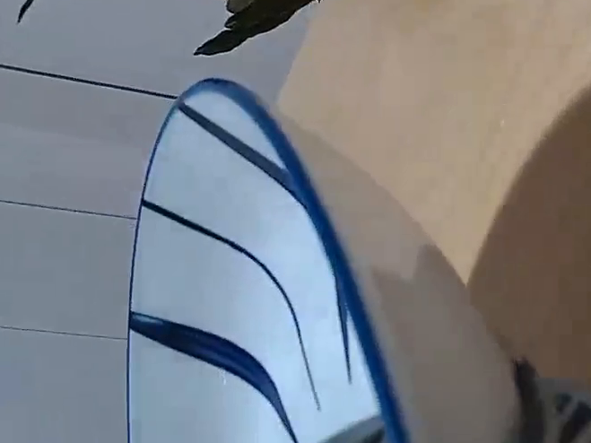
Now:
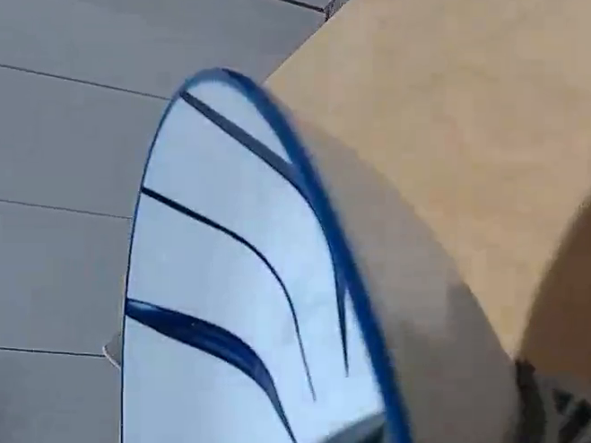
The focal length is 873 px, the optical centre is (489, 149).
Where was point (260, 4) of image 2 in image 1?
hidden
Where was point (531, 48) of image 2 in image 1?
[339, 97]
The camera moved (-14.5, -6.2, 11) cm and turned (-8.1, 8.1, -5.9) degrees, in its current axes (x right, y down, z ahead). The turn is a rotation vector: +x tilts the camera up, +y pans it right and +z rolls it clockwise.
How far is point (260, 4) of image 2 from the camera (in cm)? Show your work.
Match in image 1: hidden, so can't triangulate
Depth ≈ 251.7 cm
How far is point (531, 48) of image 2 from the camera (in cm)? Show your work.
Match in image 1: (339, 97)
Lens distortion: small
With the camera's turn undone = (339, 97) rotated by (8.1, -8.1, 5.9) degrees = (217, -56)
Shift in x = 217 - 531 = -314 px
Pixels from centre = 217 - 489 = -272 px
Depth = (focal length · move right - pixels from centre · move ahead) / shift = (873 · (-14.5) - (-272) · 11) / (-314) = (-12658.5 - (-2992)) / (-314) = -9666.5 / (-314) = 30.8 cm
